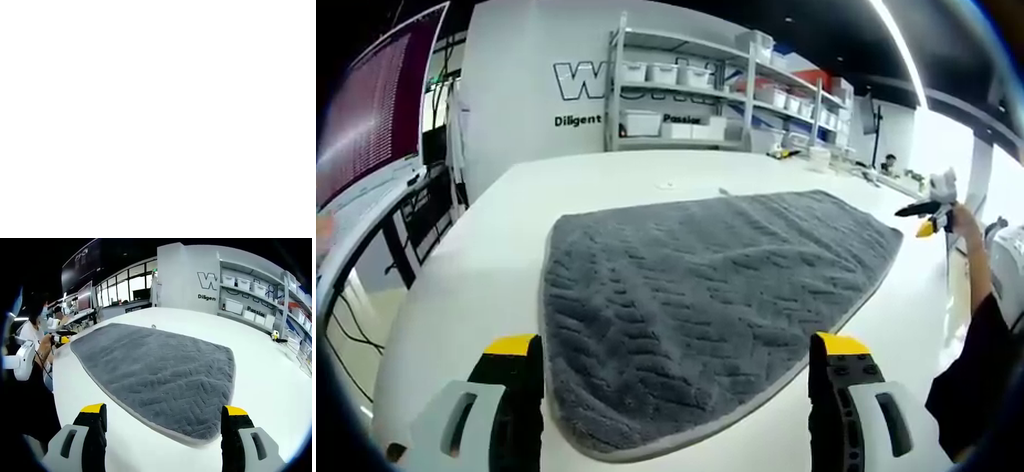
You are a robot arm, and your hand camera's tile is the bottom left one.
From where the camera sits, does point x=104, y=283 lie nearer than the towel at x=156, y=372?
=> Nope
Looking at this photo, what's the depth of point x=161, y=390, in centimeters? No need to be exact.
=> 19 cm
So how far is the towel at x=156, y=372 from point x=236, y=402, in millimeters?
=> 187 mm
